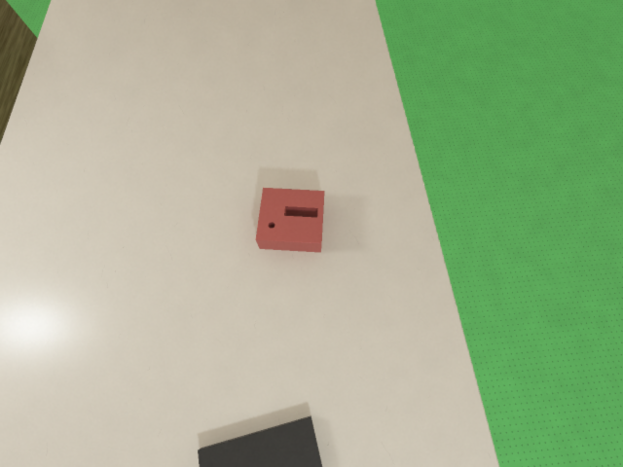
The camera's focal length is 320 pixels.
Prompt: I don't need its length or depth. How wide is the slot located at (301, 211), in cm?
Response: 1.3 centimeters

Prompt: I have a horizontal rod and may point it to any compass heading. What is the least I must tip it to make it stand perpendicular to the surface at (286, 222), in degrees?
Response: 90 degrees

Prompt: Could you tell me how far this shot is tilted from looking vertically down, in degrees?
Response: 23 degrees

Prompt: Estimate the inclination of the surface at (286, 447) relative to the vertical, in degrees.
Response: 90 degrees

